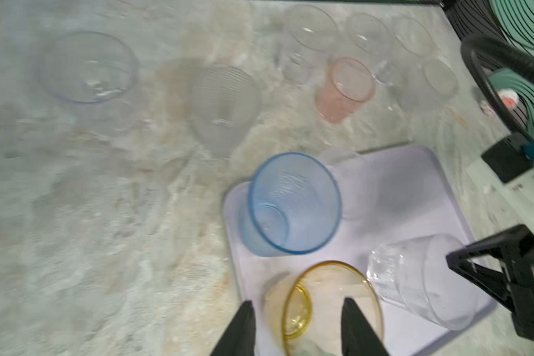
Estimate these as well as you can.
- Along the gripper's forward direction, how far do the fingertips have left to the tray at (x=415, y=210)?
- 11.3 in.
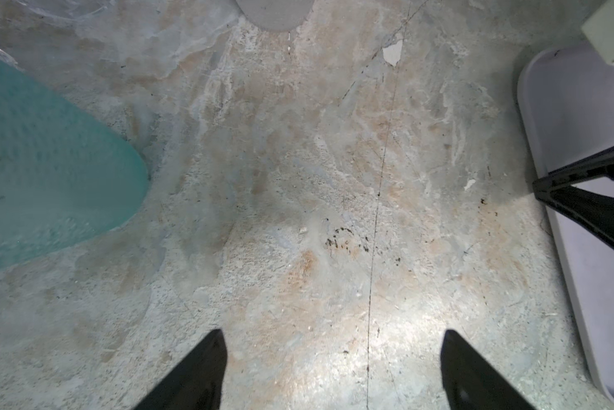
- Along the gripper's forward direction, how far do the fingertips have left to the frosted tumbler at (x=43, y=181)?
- 1.0 in.
